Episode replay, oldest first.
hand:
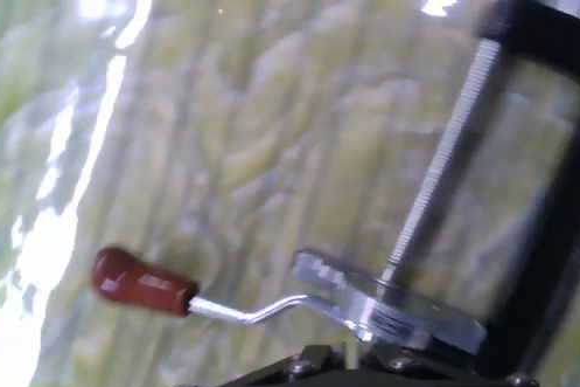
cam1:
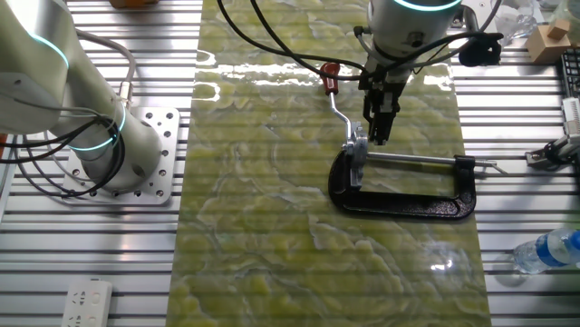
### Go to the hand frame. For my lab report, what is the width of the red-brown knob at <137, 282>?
1.2 inches

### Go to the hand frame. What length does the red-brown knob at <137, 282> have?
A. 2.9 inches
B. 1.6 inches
A

